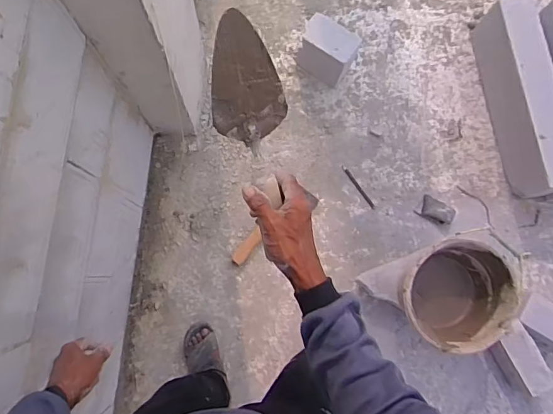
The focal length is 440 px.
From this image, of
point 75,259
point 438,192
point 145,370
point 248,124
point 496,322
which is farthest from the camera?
point 438,192

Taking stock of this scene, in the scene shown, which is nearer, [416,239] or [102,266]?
[102,266]

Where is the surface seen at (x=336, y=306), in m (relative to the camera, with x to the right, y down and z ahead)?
(0.063, 0.110, 0.500)

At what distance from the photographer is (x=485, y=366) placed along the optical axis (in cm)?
148.6

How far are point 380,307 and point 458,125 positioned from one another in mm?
688

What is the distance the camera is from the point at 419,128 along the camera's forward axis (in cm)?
158.9

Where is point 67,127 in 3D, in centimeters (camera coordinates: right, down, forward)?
(-41.0, -15.5, 80.4)

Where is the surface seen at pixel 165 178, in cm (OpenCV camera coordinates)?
(-39.3, -10.0, 149.4)

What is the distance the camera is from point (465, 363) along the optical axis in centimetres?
149.1

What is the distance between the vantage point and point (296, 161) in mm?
1541

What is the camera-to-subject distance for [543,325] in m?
1.504

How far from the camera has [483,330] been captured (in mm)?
1224

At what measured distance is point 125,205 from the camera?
4.009 ft

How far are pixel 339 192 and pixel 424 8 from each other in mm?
789

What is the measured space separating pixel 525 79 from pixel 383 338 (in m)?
0.954

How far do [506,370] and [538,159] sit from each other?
65.2 centimetres

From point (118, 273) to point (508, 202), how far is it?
129.0 cm

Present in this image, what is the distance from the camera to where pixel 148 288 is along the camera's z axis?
144.7cm

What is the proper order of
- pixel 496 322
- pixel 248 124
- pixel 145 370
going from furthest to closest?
pixel 145 370, pixel 496 322, pixel 248 124

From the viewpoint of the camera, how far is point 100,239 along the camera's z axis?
1052mm

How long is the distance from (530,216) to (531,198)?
0.220 feet

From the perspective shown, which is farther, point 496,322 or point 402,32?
point 402,32

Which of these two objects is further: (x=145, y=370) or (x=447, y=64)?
(x=447, y=64)
